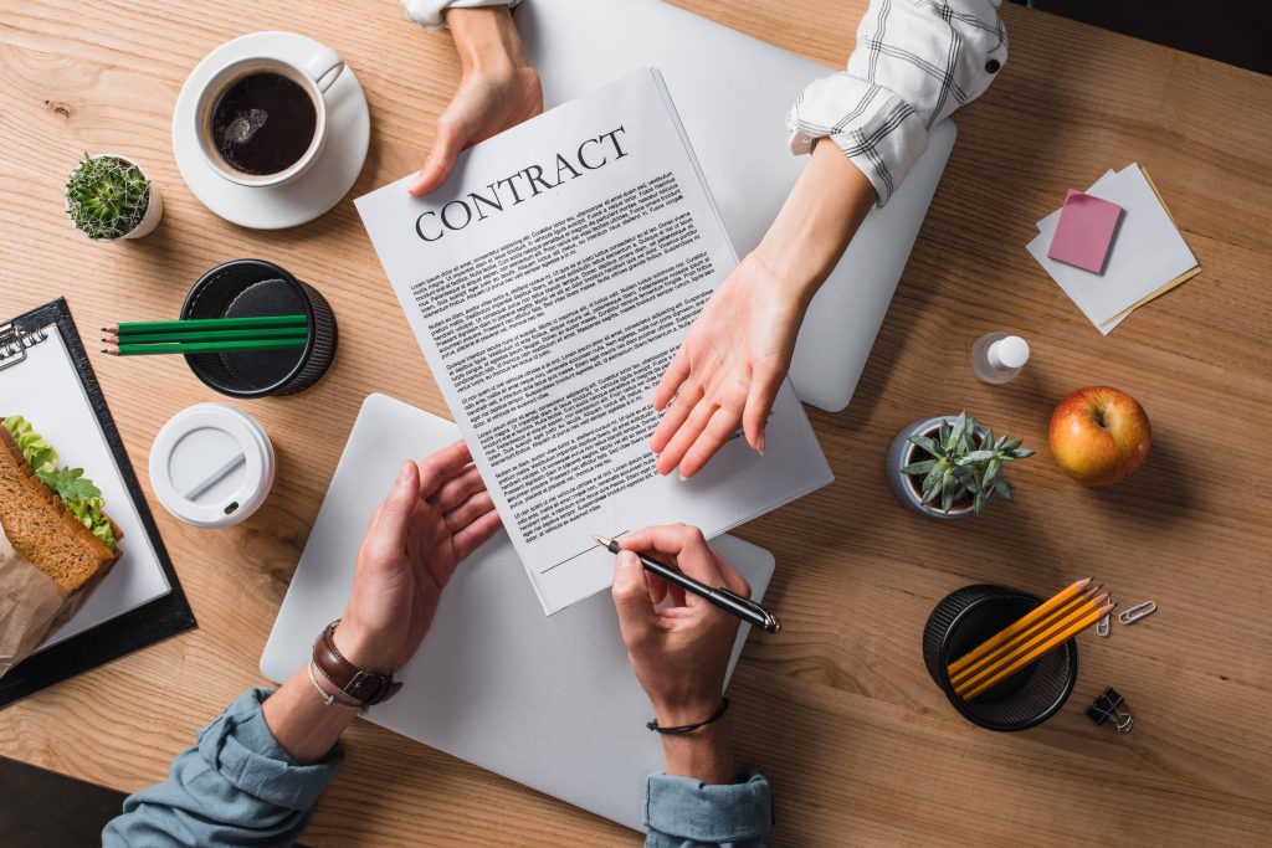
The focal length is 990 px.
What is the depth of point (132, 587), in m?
0.70
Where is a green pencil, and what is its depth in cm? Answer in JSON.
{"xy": [216, 334], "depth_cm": 64.2}
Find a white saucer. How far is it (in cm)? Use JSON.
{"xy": [304, 188], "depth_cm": 68.3}
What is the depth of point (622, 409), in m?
0.63
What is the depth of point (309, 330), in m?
0.65
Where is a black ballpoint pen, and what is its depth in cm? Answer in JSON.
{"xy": [703, 590], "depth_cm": 61.1}
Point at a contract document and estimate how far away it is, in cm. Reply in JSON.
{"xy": [578, 328], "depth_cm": 62.7}
